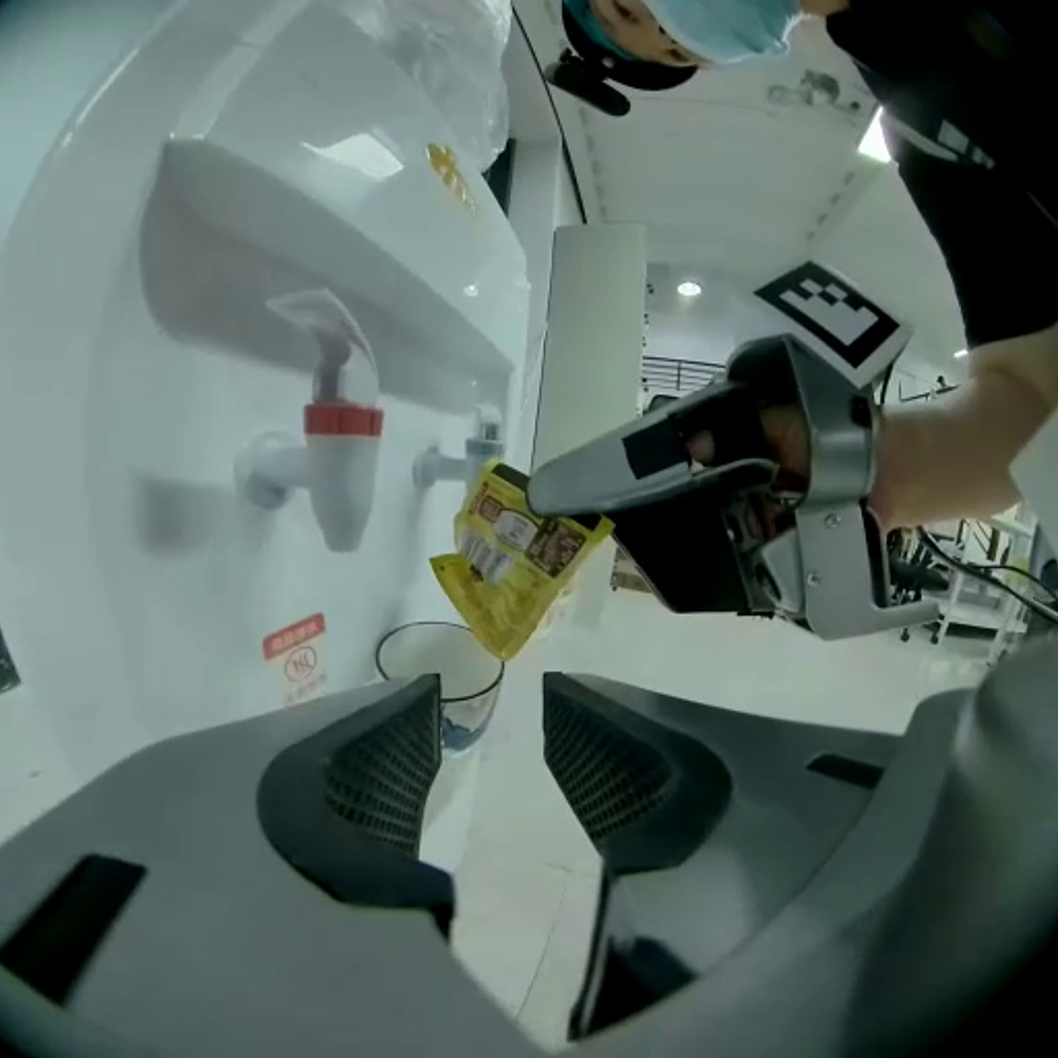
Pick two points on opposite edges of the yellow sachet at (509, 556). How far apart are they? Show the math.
Actual span ≈ 6.5 cm
Edge pixels: (457, 517), (561, 596)
Span in pixels = √((561 - 457)² + (596 - 517)²) = 131 px
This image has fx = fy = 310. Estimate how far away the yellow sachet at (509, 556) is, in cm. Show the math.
Distance from the camera = focal length × actual span / span in pixels = 310 × 6.5 / 131 = 15.4 cm
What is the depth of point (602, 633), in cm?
143.4
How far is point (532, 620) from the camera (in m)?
0.141
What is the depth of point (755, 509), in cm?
11.5
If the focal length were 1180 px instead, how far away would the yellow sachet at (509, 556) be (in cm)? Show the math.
Distance from the camera = focal length × actual span / span in pixels = 1180 × 6.5 / 131 = 58.5 cm
